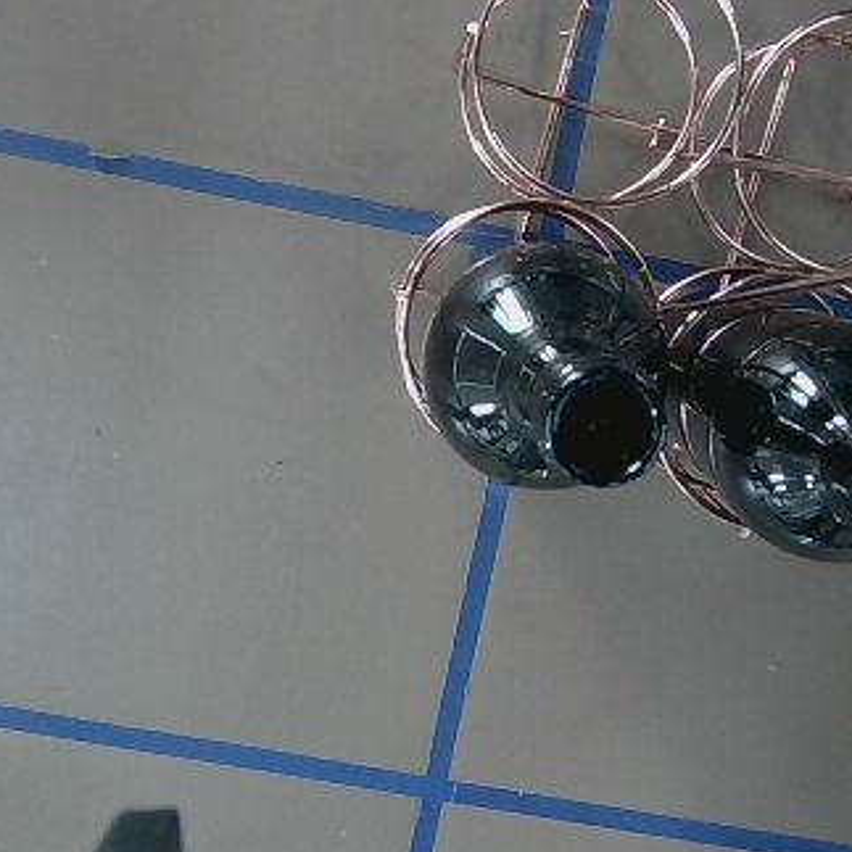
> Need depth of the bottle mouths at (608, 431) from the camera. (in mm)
About 255 millimeters.
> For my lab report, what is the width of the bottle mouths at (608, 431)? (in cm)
About 2.4 centimeters.
